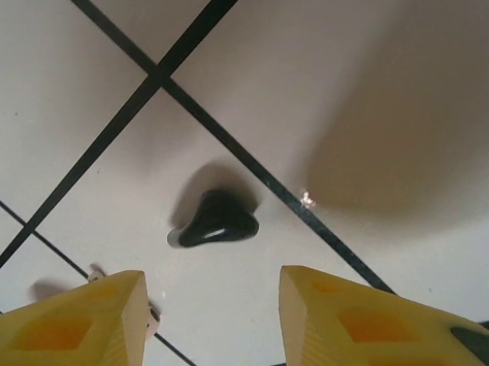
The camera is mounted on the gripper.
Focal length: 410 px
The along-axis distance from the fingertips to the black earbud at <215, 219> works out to 0.016 meters.
